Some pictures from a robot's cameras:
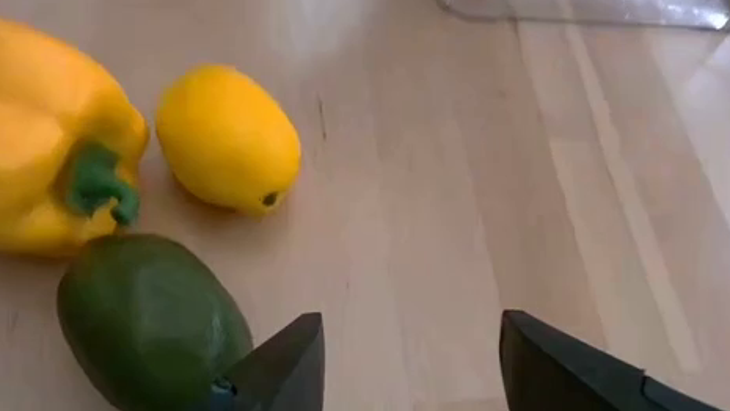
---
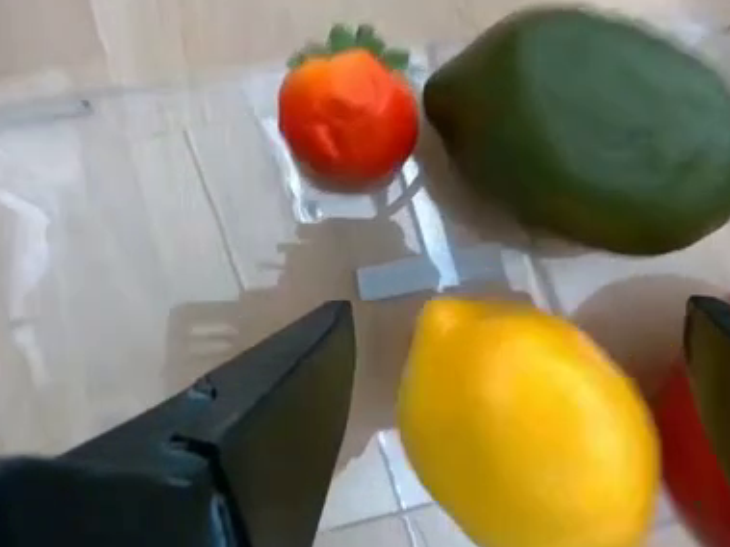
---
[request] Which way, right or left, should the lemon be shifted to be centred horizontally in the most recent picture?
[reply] left
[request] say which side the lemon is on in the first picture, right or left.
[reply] left
